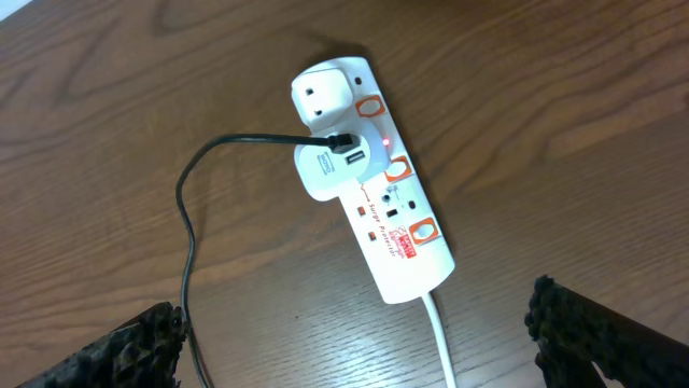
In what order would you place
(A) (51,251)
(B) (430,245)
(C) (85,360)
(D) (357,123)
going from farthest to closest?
(A) (51,251) > (B) (430,245) > (D) (357,123) > (C) (85,360)

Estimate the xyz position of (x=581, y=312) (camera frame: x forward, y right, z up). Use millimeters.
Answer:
(74, 51, -25)

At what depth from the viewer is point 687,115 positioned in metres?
0.262

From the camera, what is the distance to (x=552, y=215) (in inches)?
11.18

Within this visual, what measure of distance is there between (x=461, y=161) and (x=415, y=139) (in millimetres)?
43

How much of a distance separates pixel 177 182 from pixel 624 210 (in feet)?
1.281

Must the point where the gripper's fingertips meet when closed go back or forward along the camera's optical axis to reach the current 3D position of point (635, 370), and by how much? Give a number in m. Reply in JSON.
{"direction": "back", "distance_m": 0.035}

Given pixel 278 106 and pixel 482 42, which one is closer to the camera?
pixel 482 42

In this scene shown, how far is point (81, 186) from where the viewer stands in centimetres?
37.0

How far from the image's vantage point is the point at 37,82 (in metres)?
0.373

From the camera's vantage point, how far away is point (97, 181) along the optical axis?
366 millimetres

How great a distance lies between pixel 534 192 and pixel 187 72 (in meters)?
0.334

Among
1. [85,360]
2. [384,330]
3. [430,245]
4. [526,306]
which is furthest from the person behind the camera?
[384,330]

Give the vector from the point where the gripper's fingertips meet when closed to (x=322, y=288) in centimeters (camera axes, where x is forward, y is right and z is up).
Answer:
(23.0, -1.7, -5.4)

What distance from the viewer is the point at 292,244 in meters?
0.328

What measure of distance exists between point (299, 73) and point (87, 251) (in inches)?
11.70

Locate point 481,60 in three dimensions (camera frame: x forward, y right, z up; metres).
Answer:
(0.288, 0.116, 0.109)

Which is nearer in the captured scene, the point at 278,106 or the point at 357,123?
the point at 357,123

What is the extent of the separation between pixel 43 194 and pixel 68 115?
0.303ft

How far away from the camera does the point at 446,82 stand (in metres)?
0.294

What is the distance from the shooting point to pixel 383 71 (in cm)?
30.3

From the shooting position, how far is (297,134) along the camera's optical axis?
1.053 feet

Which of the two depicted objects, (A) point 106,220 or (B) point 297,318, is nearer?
(B) point 297,318

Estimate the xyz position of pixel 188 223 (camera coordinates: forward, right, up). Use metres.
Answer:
(0.343, -0.150, -0.031)

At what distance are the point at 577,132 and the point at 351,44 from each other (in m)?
0.200

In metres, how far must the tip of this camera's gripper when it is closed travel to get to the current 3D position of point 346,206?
0.200

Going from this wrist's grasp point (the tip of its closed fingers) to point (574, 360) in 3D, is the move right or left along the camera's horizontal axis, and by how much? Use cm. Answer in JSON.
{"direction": "right", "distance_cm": 5.2}
